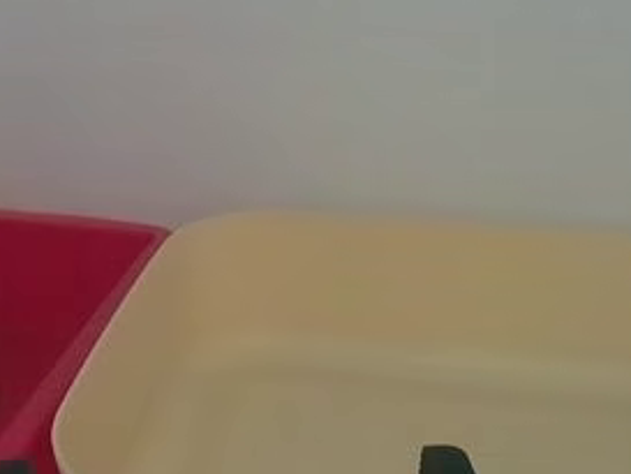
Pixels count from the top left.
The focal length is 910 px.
**Question:** Less than 29 centimetres from the camera: is that where pixel (615, 139) is? (yes/no)
**Answer:** No.

**Question:** depth from camera for pixel (488, 237)
In cm, please. No need to be exact. Say it as you would aloud.
**Answer:** Forty-three centimetres.

**Question:** How far from the camera would you say pixel (283, 144) is (cm)? No need to be exact. Say it as you would aloud.
**Answer:** Forty-six centimetres.

**Question:** What's the z-distance of pixel (273, 306) from the camera (cm)? No need to be exact. Say it as you would aloud.
**Answer:** Forty-four centimetres.

**Question:** How far apart are pixel (525, 176) and pixel (273, 35) in real space, point to point (cm)? No need to be exact. Say it as you would aloud.
**Answer:** Fourteen centimetres.

**Question:** How far is pixel (525, 176) from where the picture was taken (cm)? No need to be exact. Say it as you would aloud.
**Answer:** Forty-five centimetres.

**Question:** What's the depth to pixel (273, 35) (cm)? No need to be exact. Say it as you would aloud.
**Answer:** Forty-four centimetres.

